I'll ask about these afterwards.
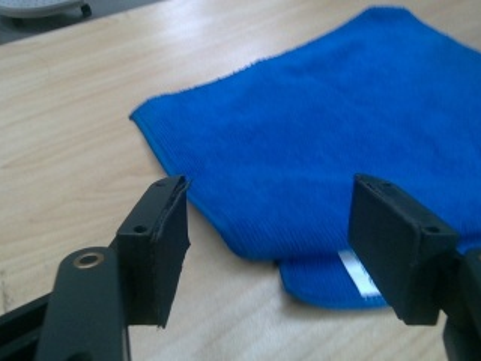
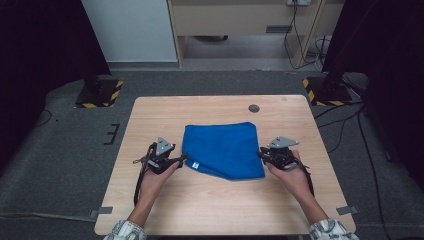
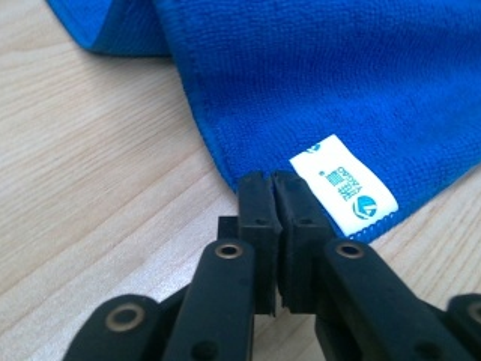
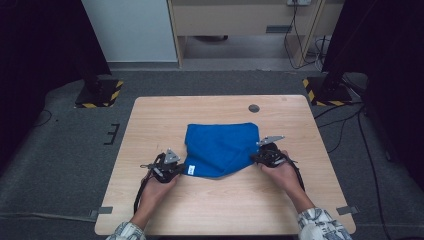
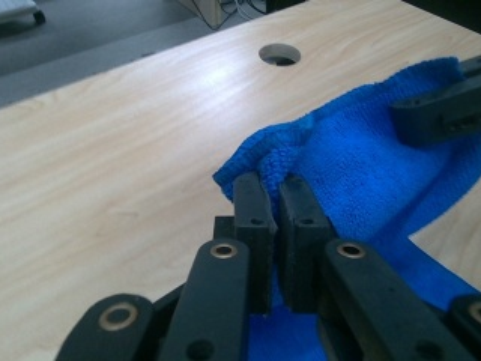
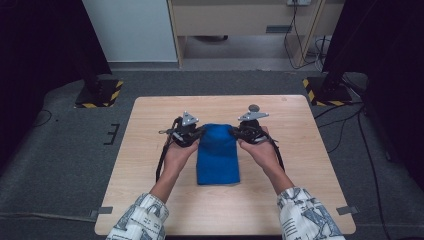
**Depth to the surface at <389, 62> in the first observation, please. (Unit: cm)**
28.4 cm, roughly.

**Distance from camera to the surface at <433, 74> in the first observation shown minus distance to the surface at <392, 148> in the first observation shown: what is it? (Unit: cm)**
That's about 5.5 cm.

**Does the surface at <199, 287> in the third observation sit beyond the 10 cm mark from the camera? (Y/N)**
N

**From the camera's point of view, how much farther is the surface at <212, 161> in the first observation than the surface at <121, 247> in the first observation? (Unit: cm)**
Estimated 14.0 cm.

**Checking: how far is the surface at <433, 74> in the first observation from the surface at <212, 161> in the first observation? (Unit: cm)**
Just about 20.4 cm.

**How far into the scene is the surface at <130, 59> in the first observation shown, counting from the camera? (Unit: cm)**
29.8 cm or so.

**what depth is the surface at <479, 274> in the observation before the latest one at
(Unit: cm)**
I'd estimate 22.1 cm.

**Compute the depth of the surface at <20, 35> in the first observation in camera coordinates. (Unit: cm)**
Around 153.0 cm.

